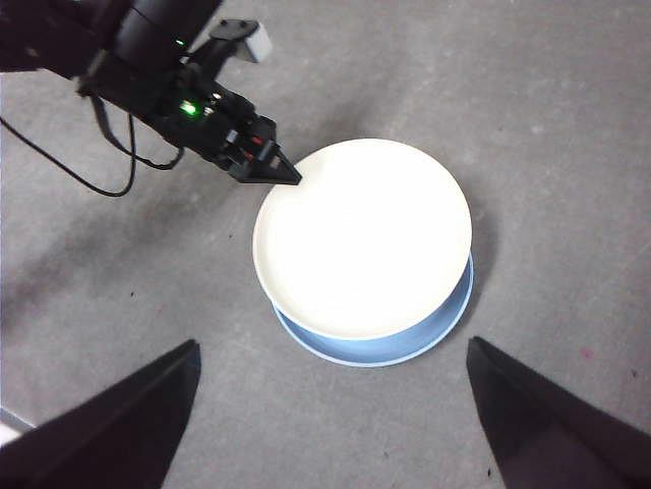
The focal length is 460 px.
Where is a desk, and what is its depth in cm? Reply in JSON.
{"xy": [570, 153], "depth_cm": 51.5}
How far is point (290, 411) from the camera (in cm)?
41.1
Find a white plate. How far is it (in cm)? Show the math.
Location: (361, 234)
Endpoints: (286, 316), (439, 164)
Apparent size = sqrt((439 - 286)^2 + (316 - 164)^2) = 216 px
True size: about 20.2 cm
Distance from the camera = focal length * true size / apparent size = 460 * 20.2 / 216 = 43.0 cm
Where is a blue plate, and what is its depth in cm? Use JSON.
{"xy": [407, 341], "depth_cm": 42.0}
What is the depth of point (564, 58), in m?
0.593
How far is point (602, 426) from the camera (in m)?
0.078
